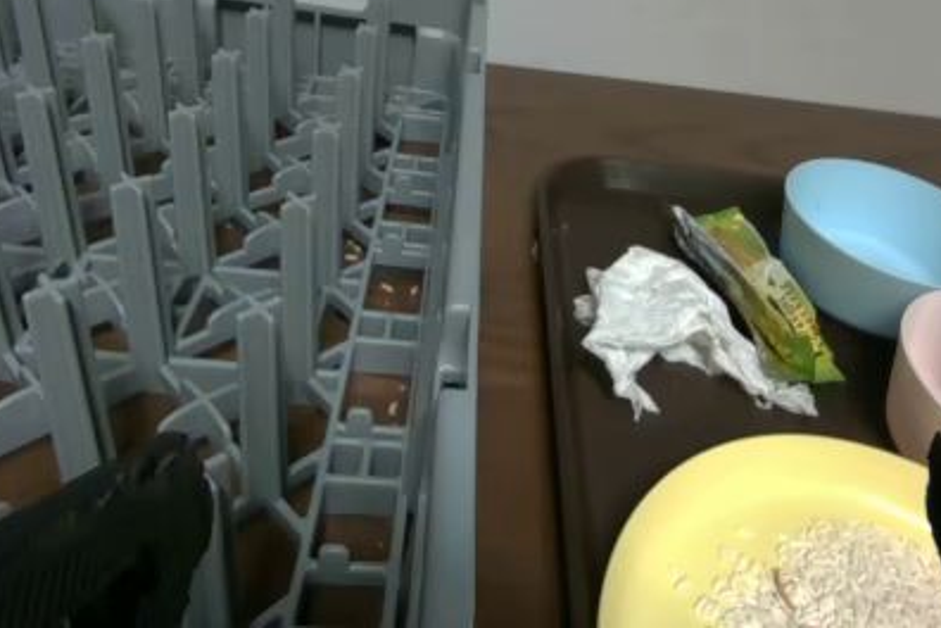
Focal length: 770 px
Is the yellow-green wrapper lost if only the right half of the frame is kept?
no
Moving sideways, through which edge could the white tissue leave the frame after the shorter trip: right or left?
right
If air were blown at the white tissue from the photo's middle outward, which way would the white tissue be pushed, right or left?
right
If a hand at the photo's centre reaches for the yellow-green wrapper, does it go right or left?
right
